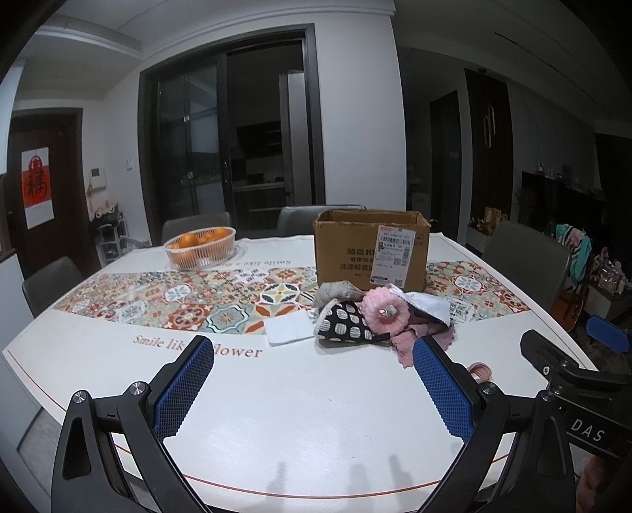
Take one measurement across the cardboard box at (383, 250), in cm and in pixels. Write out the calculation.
Physical size ≈ 23.0 cm
Edge pixels: (315, 249), (427, 251)
Size in pixels = √((427 - 315)² + (251 - 249)²) = 112 px
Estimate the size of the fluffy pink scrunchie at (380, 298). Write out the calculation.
Physical size ≈ 6.8 cm
Edge pixels: (371, 331), (396, 294)
Size in pixels = √((396 - 371)² + (331 - 294)²) = 45 px
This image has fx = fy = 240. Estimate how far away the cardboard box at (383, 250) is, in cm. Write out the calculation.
Depth = focal length · physical size / size in pixels = 240 · 23.0 / 112 = 49.3 cm
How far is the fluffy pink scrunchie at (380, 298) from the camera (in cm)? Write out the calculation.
Depth = focal length · physical size / size in pixels = 240 · 6.8 / 45 = 36.3 cm
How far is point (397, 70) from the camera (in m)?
1.236
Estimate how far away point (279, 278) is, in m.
0.607
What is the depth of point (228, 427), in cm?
23.2
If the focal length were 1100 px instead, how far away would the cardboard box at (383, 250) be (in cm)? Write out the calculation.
Depth = focal length · physical size / size in pixels = 1100 · 23.0 / 112 = 225.9 cm
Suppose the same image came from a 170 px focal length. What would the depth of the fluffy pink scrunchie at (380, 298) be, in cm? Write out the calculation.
Depth = focal length · physical size / size in pixels = 170 · 6.8 / 45 = 25.7 cm
